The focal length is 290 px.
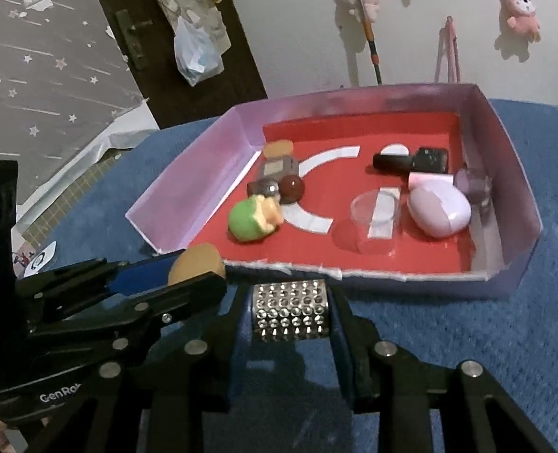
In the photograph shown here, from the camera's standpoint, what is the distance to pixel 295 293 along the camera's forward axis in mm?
115

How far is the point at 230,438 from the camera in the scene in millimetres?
150

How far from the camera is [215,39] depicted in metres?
1.15

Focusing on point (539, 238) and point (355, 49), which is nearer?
point (539, 238)

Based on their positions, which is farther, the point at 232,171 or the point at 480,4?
the point at 480,4

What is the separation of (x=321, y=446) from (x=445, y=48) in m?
1.50

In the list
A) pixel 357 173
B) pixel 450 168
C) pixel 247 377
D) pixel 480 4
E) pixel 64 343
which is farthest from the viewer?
pixel 480 4

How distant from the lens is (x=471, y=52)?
0.96 meters

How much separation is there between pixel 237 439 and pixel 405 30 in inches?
59.34

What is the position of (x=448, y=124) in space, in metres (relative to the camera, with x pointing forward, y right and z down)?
(0.273, 0.190, -0.114)

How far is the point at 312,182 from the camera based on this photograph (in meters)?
0.31

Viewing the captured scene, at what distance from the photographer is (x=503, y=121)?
0.28 metres

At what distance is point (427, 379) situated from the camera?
64 mm

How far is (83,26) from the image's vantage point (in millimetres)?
592

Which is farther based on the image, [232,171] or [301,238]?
[232,171]

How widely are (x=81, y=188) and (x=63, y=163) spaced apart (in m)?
0.10

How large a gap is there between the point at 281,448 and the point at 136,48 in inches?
46.39

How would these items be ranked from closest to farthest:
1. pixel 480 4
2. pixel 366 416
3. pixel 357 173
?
1. pixel 366 416
2. pixel 357 173
3. pixel 480 4

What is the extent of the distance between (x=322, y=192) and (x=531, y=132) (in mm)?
289

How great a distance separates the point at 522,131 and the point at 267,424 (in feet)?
1.34

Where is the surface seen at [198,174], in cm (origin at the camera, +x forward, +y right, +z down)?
(33.5, -9.6, -6.2)

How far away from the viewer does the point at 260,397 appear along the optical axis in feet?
0.55

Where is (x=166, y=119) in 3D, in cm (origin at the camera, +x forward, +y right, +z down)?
(102.0, -43.9, -41.1)
